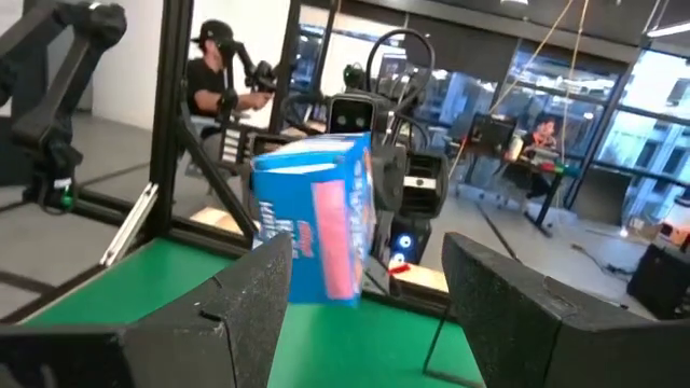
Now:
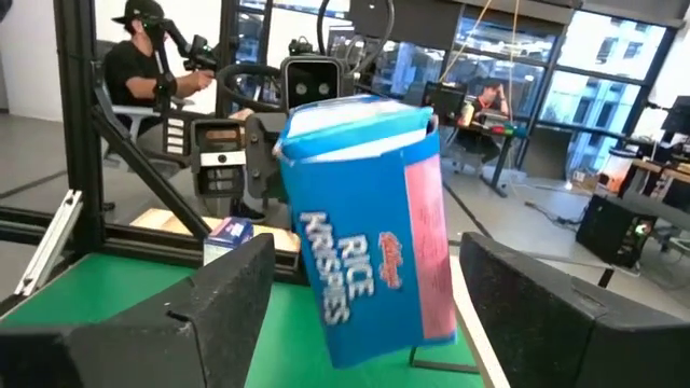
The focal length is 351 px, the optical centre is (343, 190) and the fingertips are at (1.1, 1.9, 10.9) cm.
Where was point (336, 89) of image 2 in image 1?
[370, 124]
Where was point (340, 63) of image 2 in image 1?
[375, 102]
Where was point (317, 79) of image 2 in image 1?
[356, 113]
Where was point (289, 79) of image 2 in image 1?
[333, 111]
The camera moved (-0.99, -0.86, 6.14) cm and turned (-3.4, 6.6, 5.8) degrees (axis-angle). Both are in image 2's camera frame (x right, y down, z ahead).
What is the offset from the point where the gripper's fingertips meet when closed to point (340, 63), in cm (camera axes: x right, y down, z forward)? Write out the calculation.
In image 1: (375, 102)
Lens distortion: small, but there's too little parallax to triangulate reliably
Depth by eye ≈ 27.4 cm
Right of the camera = (x - centre x) × depth / focal length = (340 - 343) × 27.4 / 351 = -0.2 cm
Down from the camera = (y - centre y) × depth / focal length = (63 - 190) × 27.4 / 351 = -9.9 cm
From the fingertips = (right, down, depth) - fingertips = (-0.2, -9.9, 27.4) - (1.1, 1.9, 10.9) = (-1.3, -11.8, 16.5) cm
Between the fingers? no
